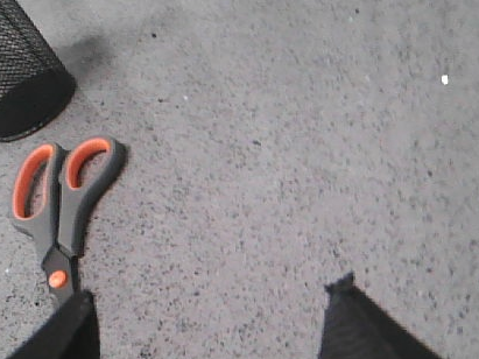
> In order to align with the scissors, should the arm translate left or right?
Left.
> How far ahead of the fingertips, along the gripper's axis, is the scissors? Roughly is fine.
8 inches.
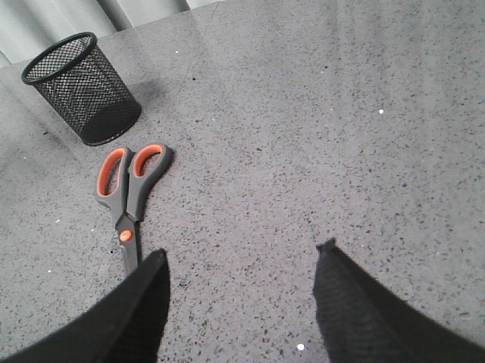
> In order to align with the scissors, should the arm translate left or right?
Left.
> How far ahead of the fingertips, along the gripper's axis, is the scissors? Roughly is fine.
8 inches.
